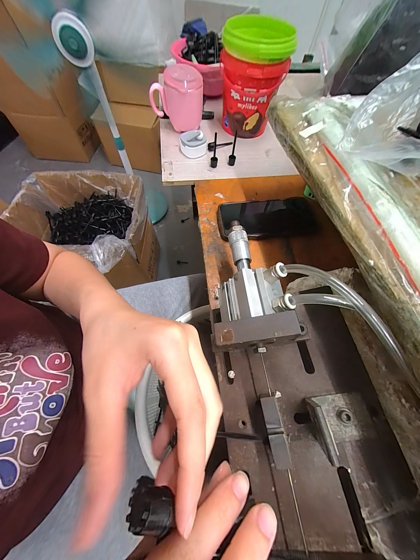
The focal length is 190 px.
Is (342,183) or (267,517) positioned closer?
(267,517)

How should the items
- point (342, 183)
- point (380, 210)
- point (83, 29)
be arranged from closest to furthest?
1. point (380, 210)
2. point (342, 183)
3. point (83, 29)

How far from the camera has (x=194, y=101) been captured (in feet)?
1.318

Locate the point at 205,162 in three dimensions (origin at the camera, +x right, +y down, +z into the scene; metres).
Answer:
(-0.010, -0.251, 0.414)

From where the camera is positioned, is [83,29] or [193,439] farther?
[83,29]

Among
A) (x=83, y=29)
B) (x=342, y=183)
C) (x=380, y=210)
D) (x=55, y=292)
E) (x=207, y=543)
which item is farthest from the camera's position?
(x=83, y=29)

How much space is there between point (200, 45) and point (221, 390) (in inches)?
28.94

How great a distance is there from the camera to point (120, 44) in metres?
1.155

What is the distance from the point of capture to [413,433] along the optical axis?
0.174 meters

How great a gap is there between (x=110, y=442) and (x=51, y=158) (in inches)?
80.44

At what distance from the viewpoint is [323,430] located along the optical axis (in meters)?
0.142

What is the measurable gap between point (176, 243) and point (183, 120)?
0.780 metres

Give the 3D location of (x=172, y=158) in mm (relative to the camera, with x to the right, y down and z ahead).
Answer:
(-81, -264, 422)

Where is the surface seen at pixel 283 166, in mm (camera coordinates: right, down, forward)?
(157, -245, 419)

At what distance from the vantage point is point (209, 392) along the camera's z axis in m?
0.119

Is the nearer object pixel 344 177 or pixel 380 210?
pixel 380 210

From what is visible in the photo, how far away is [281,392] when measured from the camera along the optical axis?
199 mm

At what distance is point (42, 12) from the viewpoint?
1.872ft

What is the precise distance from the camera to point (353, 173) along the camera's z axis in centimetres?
18.2

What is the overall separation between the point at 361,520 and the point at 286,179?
1.520 ft

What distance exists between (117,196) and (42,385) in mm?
817

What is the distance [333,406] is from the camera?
0.181 meters
